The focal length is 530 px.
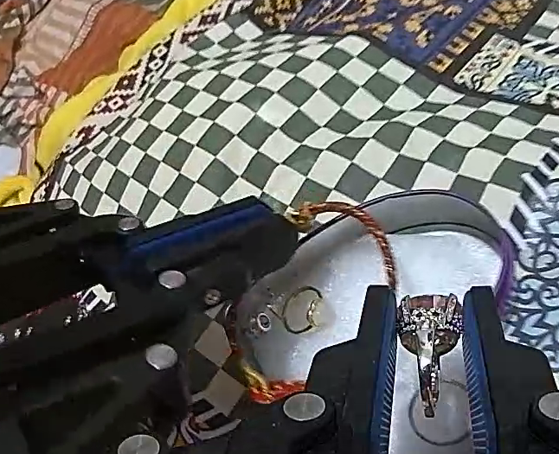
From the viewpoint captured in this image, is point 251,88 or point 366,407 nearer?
point 366,407

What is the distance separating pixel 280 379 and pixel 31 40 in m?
0.727

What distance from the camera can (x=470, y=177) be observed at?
201 mm

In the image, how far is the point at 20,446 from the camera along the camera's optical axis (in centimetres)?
9.6

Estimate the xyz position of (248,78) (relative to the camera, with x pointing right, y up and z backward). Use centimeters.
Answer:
(-1.8, 7.6, -27.1)

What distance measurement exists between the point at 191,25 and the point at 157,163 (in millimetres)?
177

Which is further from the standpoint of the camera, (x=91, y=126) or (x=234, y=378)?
(x=91, y=126)

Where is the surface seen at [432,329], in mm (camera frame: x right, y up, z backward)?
(34, -24, -119)

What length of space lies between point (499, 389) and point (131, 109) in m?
0.293

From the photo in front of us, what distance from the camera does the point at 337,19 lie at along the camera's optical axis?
30.5 cm

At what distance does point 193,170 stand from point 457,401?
0.511 ft

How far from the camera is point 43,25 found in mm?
715

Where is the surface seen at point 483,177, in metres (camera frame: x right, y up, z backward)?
(0.079, 0.019, -0.198)

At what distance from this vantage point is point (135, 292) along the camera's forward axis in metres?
0.143

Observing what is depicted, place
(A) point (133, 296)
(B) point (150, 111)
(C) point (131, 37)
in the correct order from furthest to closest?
(C) point (131, 37)
(B) point (150, 111)
(A) point (133, 296)

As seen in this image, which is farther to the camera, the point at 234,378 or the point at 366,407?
the point at 234,378

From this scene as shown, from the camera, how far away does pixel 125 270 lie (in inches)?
5.99

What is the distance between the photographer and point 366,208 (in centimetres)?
18.7

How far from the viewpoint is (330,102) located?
255mm

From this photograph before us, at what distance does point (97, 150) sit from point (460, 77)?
0.690ft

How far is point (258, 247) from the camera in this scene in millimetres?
163

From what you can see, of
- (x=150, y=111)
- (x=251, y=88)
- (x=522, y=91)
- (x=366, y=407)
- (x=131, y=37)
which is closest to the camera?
(x=366, y=407)

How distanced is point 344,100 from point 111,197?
0.432ft
